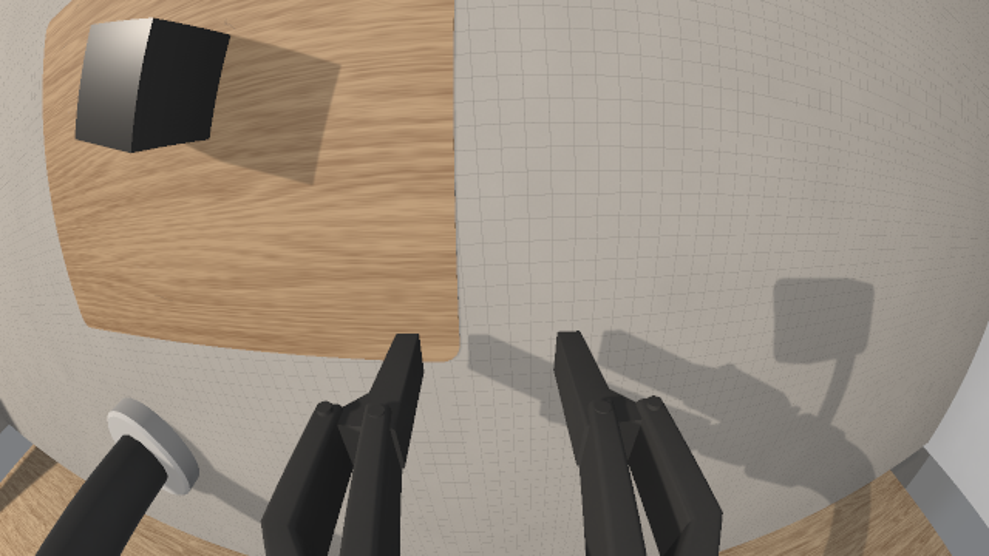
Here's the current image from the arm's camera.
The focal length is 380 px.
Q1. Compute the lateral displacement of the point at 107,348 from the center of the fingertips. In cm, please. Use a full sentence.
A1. The off-center distance of the point at 107,348 from the gripper centerline is 27.1 cm left.

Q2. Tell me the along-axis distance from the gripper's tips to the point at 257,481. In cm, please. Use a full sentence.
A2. Projected onto the approach axis, the distance from the fingertips to the point at 257,481 comes to 1.8 cm.

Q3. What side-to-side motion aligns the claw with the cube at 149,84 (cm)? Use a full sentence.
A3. The sideways correction needed to align the end effector with the cube at 149,84 is 11.0 cm left.

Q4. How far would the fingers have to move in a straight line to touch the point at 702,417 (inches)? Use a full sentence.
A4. Measured from the fingertips, the point at 702,417 is 5.3 in away.

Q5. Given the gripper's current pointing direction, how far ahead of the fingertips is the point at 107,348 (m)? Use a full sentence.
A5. Moving straight along its axis, the tool tip reaches the level of the point at 107,348 after 0.023 m.

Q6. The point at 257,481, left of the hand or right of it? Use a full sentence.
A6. Aligning the TCP with the point at 257,481 requires a shift to the left.

